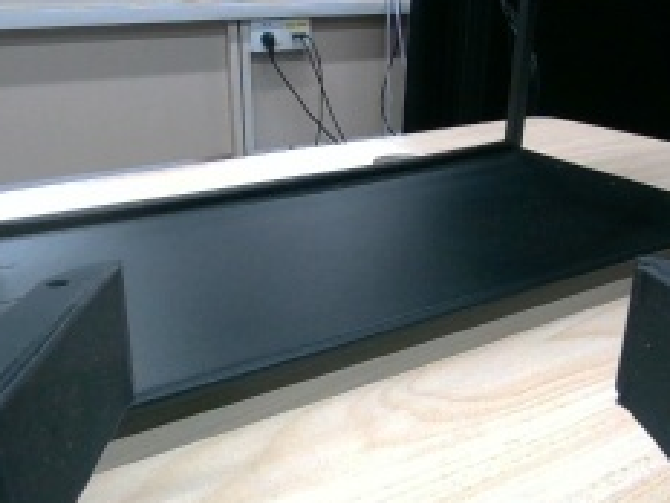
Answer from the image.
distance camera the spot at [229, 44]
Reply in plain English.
The camera sees the spot at [229, 44] at a depth of 58.7 in.
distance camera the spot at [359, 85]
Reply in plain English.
The camera sees the spot at [359, 85] at a depth of 68.6 in.
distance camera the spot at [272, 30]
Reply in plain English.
The camera sees the spot at [272, 30] at a depth of 60.9 in.
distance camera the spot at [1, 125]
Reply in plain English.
The camera sees the spot at [1, 125] at a depth of 52.5 in.
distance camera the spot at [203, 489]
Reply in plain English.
The camera sees the spot at [203, 489] at a depth of 8.3 in.
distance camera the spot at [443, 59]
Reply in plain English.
The camera sees the spot at [443, 59] at a depth of 57.2 in.
